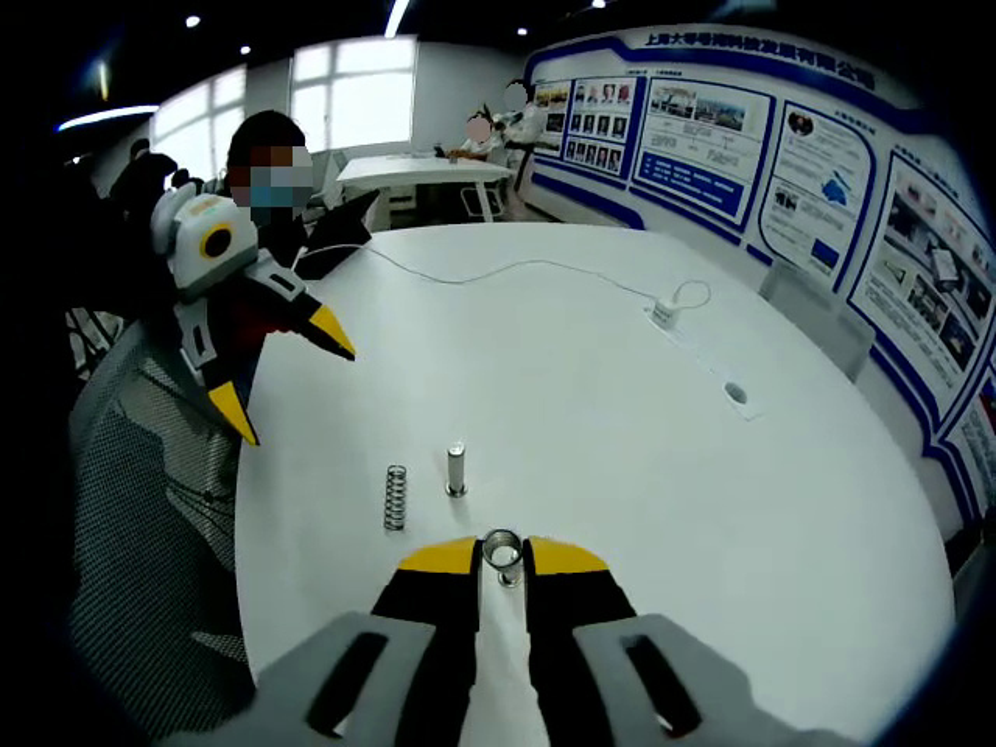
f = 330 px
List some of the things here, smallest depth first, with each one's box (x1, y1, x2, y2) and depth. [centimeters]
1. metal spring: [383, 465, 406, 531]; 22.3 cm
2. white table: [235, 224, 952, 745]; 26.7 cm
3. white power adapter: [651, 299, 682, 330]; 46.0 cm
4. white table: [338, 156, 512, 223]; 169.5 cm

